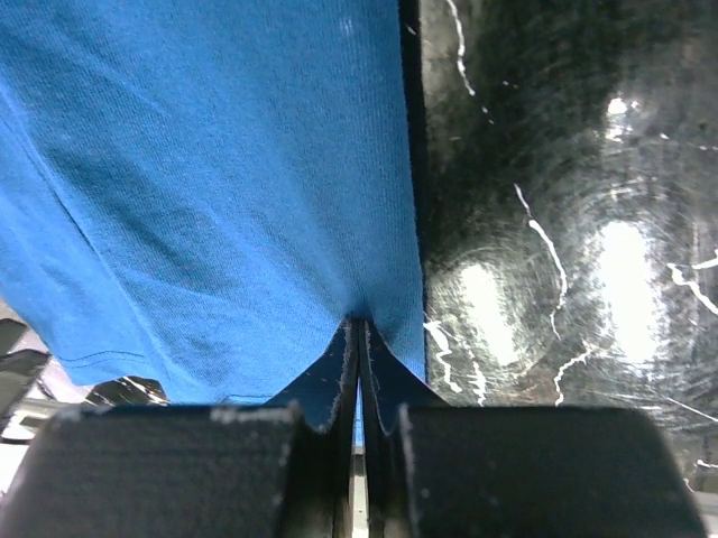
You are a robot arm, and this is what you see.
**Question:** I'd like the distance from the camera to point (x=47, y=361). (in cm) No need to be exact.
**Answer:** 23cm

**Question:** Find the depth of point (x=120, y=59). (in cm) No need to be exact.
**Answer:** 10cm

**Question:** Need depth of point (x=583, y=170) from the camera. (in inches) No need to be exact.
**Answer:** 3in

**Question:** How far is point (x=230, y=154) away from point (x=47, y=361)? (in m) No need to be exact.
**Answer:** 0.20m

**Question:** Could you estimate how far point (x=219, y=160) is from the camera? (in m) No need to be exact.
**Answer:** 0.11m

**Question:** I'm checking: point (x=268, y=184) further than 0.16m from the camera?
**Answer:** Nope

